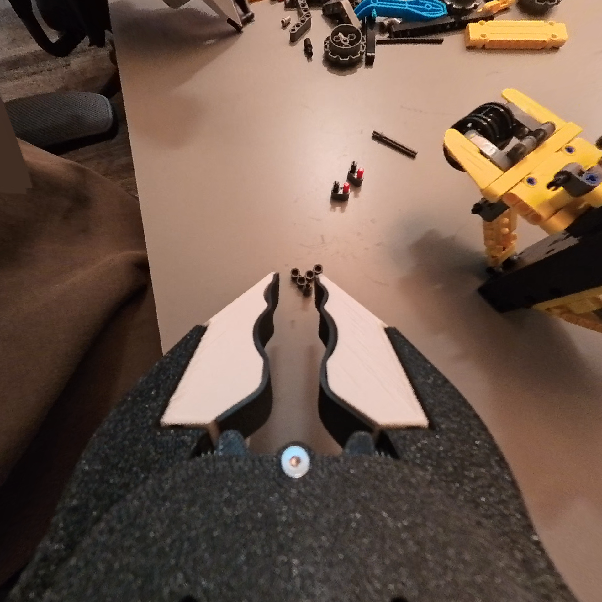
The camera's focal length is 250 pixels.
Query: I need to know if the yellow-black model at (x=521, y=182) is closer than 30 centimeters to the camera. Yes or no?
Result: yes
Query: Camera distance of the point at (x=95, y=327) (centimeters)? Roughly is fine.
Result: Somewhere near 17 centimeters.
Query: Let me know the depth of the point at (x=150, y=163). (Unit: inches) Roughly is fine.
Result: Depth: 9 inches.
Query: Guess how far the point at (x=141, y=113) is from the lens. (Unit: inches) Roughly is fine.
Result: 10 inches from the camera.
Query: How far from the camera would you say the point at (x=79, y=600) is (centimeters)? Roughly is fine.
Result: Roughly 4 centimeters.
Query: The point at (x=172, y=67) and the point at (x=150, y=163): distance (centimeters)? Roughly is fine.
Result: Around 11 centimeters.
